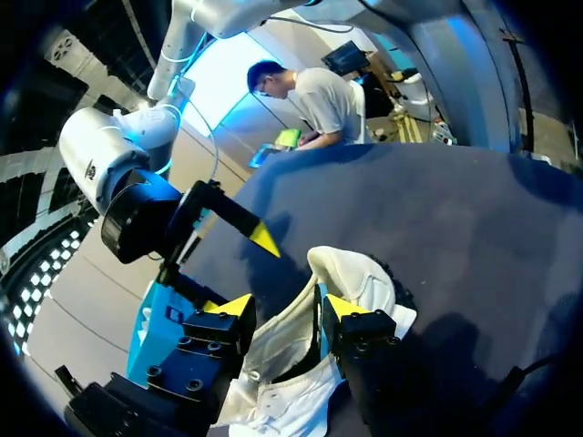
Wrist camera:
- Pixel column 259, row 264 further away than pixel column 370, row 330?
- yes
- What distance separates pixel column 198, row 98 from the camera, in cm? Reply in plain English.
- 141.7cm.
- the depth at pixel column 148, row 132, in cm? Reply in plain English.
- Maybe 22.0cm.
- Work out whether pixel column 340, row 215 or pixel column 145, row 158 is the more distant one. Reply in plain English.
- The farther one is pixel column 340, row 215.
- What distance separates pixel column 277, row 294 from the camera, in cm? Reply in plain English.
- Pixel column 277, row 294 sits about 31.7cm away.
